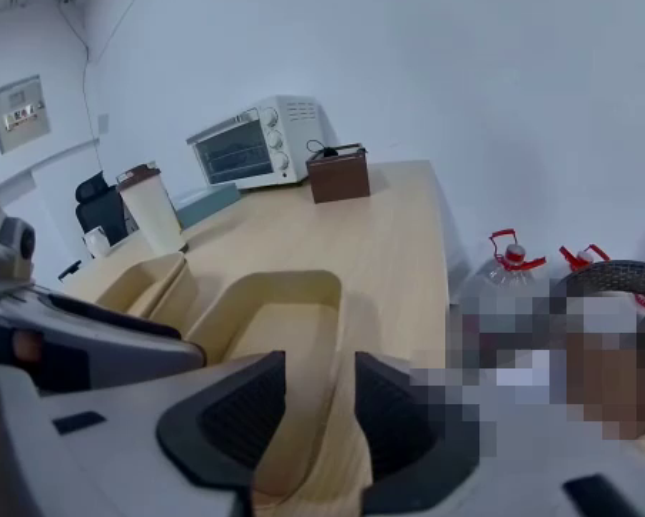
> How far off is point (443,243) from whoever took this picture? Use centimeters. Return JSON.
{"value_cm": 25.7}
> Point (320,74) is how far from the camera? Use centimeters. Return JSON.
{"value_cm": 60.0}
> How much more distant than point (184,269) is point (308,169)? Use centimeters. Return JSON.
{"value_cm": 18.8}
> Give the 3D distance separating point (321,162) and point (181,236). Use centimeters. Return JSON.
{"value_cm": 32.5}
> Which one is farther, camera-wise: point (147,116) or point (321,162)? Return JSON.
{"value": "point (147,116)"}
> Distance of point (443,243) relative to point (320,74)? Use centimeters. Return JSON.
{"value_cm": 72.0}
